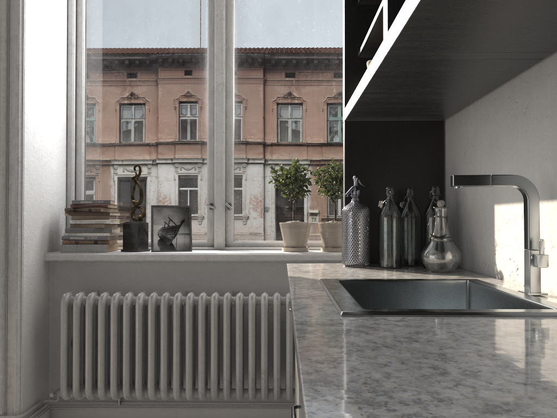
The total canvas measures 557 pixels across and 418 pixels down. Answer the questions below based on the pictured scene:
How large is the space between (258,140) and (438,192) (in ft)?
4.42

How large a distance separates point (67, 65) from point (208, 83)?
2.73ft

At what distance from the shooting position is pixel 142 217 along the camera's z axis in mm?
2679

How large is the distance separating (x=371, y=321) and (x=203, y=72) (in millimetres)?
2335

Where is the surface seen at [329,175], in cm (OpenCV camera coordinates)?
(29, -21, 272)

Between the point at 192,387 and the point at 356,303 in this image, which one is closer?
the point at 356,303

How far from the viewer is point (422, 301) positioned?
1382mm

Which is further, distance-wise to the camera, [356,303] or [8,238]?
[8,238]

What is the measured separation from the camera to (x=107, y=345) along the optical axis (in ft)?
8.25

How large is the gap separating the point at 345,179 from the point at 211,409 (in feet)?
4.86

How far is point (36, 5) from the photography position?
2.47 meters

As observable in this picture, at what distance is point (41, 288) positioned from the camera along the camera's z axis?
2.52m

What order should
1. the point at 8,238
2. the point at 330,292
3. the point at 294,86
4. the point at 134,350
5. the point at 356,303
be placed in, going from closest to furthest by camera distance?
the point at 356,303, the point at 330,292, the point at 8,238, the point at 134,350, the point at 294,86

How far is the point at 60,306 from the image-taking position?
2.44 meters

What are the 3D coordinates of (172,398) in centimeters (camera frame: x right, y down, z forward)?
(-57, 100, 260)

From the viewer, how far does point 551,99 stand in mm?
1185

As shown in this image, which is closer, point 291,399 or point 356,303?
point 356,303

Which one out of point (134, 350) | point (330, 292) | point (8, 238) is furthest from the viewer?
point (134, 350)

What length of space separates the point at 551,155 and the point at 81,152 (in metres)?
2.48

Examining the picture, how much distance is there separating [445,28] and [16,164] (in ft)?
6.90

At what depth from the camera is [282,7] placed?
2.86m

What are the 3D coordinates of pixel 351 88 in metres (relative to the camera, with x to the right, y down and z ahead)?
(0.30, -0.50, 1.96)

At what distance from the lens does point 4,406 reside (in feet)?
7.61
